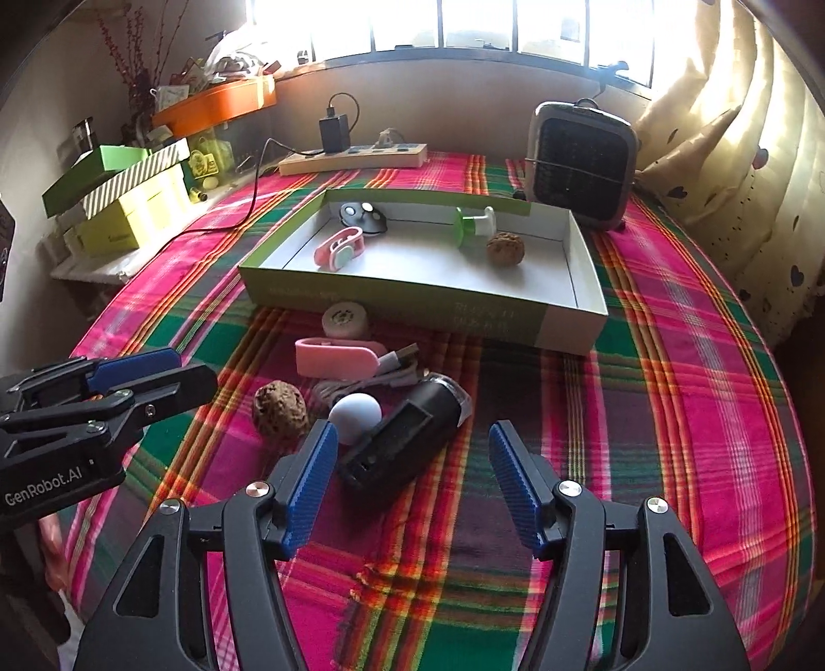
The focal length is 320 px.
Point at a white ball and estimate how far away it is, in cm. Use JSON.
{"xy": [356, 413], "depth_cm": 13.6}
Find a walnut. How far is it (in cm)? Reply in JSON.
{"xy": [505, 248], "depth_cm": 22.3}
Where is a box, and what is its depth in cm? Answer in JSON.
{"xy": [419, 287], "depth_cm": 17.0}
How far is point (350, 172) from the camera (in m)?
0.441
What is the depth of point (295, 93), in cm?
49.5
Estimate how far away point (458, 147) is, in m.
0.530
